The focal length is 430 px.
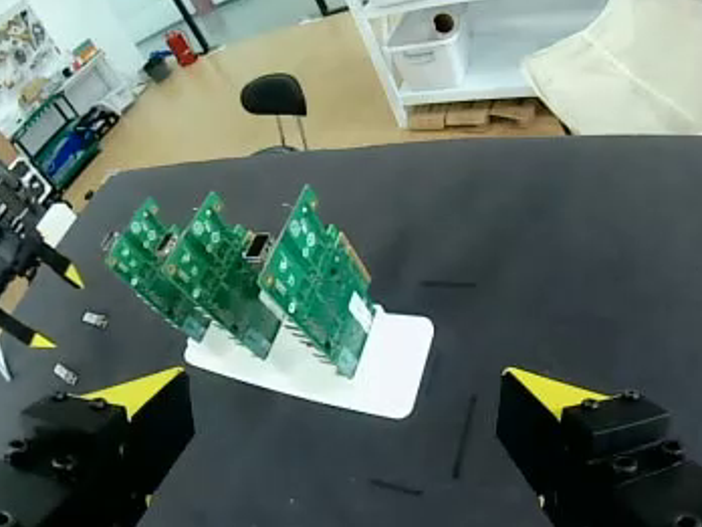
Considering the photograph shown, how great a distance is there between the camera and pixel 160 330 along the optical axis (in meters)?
0.430

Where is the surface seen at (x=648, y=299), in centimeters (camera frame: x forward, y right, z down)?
(24.6, 20.8, 3.0)

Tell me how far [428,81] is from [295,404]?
149.9cm

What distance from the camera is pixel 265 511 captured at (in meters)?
0.266

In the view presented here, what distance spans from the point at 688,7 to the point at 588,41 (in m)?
0.332

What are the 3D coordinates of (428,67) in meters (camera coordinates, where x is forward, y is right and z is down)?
(1.466, 0.292, -0.734)

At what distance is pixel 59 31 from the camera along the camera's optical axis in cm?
312.5

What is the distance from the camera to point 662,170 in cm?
29.8

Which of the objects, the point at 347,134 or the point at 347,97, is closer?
the point at 347,134

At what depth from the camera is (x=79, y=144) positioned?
10.702ft

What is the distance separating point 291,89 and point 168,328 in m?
0.917

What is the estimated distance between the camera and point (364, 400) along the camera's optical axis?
0.292 m

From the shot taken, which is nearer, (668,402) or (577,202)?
(668,402)

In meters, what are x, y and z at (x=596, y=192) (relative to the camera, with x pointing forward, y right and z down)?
(0.319, 0.210, -0.057)

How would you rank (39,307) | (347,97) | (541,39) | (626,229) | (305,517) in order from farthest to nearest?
1. (347,97)
2. (541,39)
3. (39,307)
4. (626,229)
5. (305,517)

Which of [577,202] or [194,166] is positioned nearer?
[577,202]

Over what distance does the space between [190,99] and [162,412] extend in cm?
355.1

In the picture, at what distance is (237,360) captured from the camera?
35.8 cm

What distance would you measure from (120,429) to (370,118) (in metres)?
1.976

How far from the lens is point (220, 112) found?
267.1cm

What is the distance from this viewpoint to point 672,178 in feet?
0.947

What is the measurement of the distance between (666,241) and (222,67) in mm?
3743

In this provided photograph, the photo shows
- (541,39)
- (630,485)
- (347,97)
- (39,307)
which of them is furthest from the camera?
(347,97)
